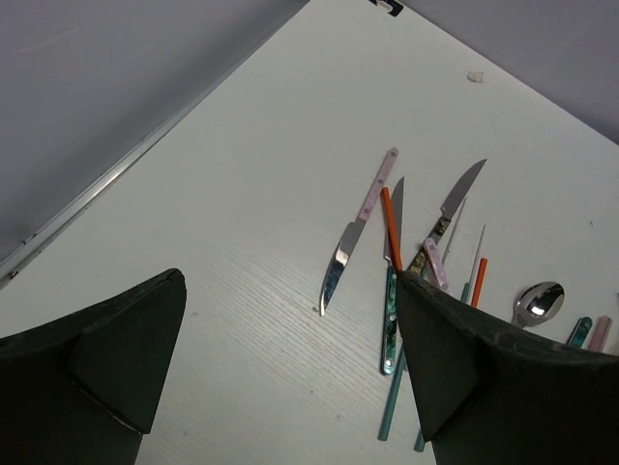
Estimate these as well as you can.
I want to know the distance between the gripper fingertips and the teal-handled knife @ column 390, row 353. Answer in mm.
277 mm
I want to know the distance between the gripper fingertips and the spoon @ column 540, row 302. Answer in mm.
394 mm
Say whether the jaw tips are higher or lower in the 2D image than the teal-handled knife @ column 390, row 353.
higher
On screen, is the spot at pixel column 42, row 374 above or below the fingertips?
below
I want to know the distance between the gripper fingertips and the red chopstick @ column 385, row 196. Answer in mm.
328 mm
